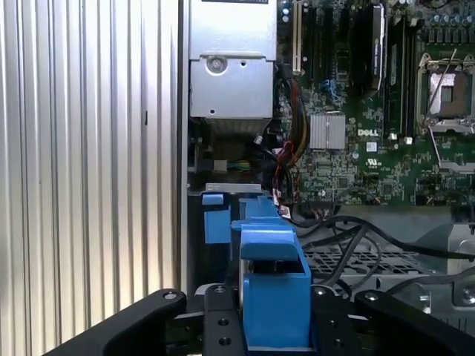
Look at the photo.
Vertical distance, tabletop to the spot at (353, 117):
2 centimeters
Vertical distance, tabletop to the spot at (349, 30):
2 centimeters
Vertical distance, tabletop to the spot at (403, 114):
3 centimeters
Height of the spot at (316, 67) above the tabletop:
2 centimeters
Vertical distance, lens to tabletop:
38 centimeters
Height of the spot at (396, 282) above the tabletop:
10 centimeters
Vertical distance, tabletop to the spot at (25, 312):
0 centimeters
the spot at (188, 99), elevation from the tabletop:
16 centimeters
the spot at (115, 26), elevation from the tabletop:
0 centimeters
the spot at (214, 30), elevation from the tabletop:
16 centimeters
